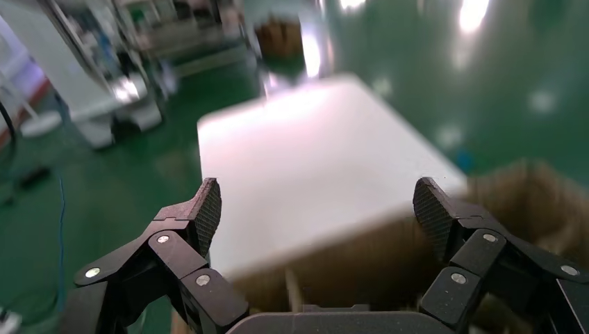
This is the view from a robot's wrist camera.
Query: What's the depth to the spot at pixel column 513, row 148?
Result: The spot at pixel column 513, row 148 appears at a camera distance of 1.59m.
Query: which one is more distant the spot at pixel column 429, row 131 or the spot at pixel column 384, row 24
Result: Between the spot at pixel column 429, row 131 and the spot at pixel column 384, row 24, the one lying at greater depth is the spot at pixel column 384, row 24.
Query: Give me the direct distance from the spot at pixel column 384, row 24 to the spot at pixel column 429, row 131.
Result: The straight-line distance between the spot at pixel column 384, row 24 and the spot at pixel column 429, row 131 is 1.76m.
